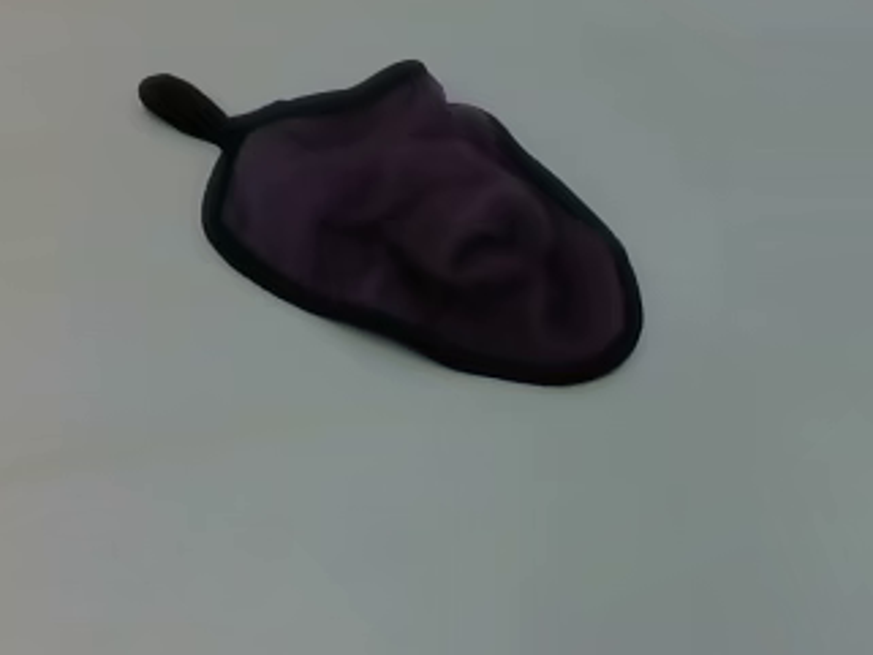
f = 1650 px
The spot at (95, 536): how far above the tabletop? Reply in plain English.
It's 0.0 centimetres up.

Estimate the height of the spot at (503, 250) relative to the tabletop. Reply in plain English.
Its height is 2.4 centimetres.

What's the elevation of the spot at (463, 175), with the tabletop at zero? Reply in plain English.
It's 3.1 centimetres up.

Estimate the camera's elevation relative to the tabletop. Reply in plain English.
The camera is at 47.4 centimetres.

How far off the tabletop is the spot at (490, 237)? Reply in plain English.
Its height is 2.7 centimetres.

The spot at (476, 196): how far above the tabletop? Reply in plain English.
It's 3.2 centimetres up.

